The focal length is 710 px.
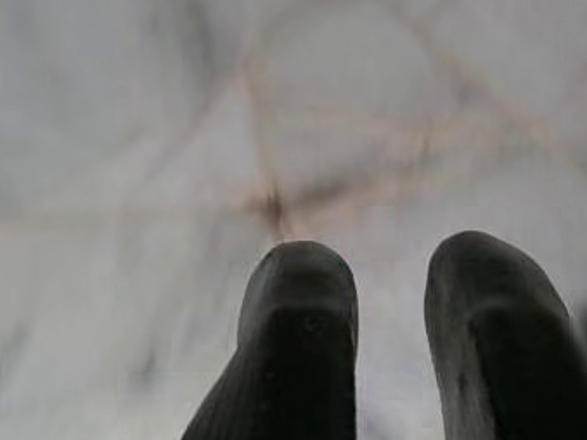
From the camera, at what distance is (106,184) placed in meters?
0.81

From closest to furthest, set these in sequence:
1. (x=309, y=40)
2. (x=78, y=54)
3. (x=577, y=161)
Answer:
(x=577, y=161) < (x=309, y=40) < (x=78, y=54)

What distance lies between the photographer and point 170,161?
0.77 m

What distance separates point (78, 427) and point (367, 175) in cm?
43.9

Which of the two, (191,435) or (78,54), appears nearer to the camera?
(191,435)

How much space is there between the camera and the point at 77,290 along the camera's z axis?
816 millimetres

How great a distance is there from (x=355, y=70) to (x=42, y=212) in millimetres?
399

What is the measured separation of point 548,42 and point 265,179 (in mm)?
305

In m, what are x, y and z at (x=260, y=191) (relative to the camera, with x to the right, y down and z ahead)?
(-0.033, -0.029, 0.733)

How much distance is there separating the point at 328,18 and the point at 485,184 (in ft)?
0.76

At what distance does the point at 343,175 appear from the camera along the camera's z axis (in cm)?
70.4

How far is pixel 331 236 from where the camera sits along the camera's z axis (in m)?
0.71

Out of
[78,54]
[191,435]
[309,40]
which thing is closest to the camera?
[191,435]

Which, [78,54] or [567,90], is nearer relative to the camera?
[567,90]

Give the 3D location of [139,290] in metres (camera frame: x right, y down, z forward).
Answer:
(-0.168, 0.077, 0.788)

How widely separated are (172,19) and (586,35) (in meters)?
0.43

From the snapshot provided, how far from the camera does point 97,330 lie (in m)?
0.81

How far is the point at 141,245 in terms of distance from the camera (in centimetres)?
78.8

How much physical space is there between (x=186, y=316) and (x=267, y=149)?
19.8cm

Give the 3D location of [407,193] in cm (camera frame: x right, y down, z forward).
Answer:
(11.1, -2.6, 68.3)

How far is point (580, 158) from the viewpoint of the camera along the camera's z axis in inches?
24.94

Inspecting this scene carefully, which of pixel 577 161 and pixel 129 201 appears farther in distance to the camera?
pixel 129 201

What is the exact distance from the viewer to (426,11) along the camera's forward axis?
0.68 metres
